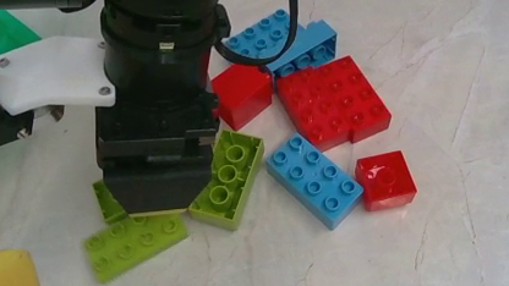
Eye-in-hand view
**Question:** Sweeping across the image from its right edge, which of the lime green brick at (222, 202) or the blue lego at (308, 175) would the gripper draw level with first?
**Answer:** the blue lego

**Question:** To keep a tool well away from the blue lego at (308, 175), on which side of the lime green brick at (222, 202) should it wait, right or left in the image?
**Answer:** left

